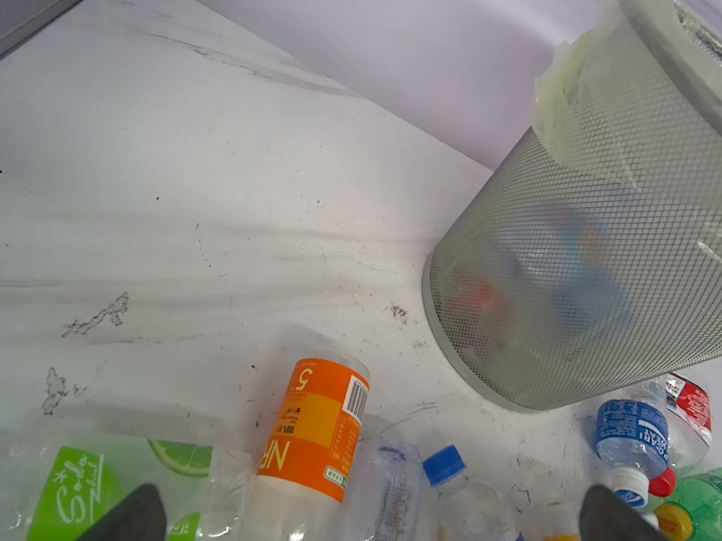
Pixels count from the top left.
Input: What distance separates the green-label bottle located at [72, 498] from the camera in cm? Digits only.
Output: 20.0
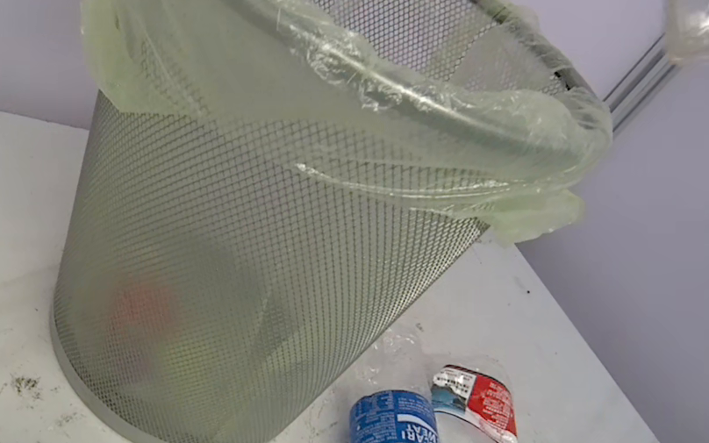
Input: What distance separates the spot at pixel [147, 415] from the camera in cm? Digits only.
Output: 36.1
